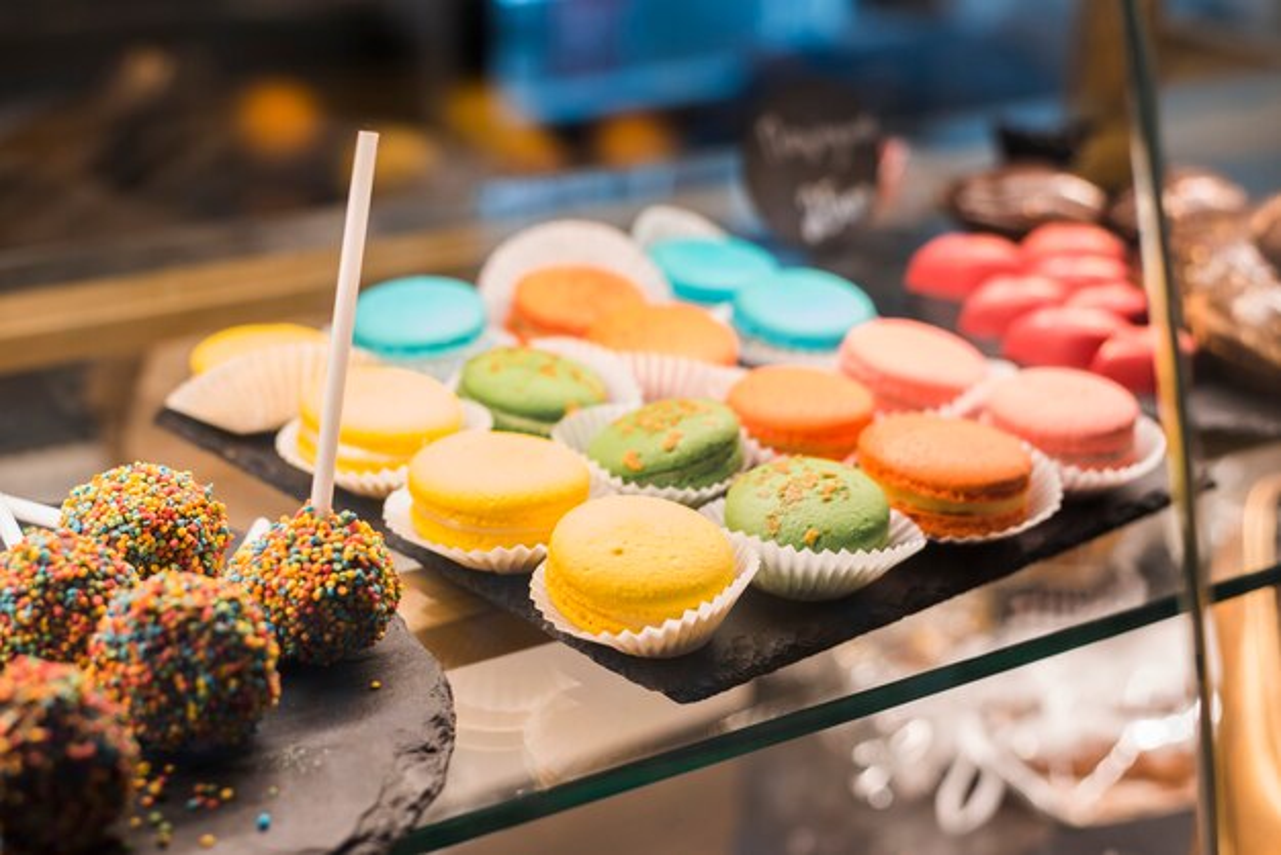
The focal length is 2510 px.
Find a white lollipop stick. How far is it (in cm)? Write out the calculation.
Pixel: (344, 320)
Opposite edges: (320, 512), (369, 131)
Size in the image = √((369 - 320)² + (512 - 131)²) = 384 px
Physical size ≈ 8.4 cm
Depth = focal length × physical size / size in the image = 2510 × 8.4 / 384 = 54.9 cm
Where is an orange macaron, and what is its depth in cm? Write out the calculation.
Pixel: (948, 473)
Opposite edges: (858, 444), (1026, 500)
Size in the image = √((1026 - 858)² + (500 - 444)²) = 177 px
Physical size ≈ 4.7 cm
Depth = focal length × physical size / size in the image = 2510 × 4.7 / 177 = 66.6 cm
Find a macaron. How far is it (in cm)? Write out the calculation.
Pixel: (635, 563)
Opposite edges: (545, 571), (733, 553)
Size in the image = √((733 - 545)² + (571 - 553)²) = 189 px
Physical size ≈ 4.5 cm
Depth = focal length × physical size / size in the image = 2510 × 4.5 / 189 = 59.8 cm
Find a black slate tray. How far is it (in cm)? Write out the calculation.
Pixel: (756, 616)
Opposite edges: (158, 420), (1157, 510)
Size in the image = √((1157 - 158)² + (510 - 420)²) = 1003 px
Physical size ≈ 25.3 cm
Depth = focal length × physical size / size in the image = 2510 × 25.3 / 1003 = 63.3 cm
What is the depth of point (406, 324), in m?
0.741
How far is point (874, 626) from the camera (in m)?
0.627
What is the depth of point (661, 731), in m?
0.573
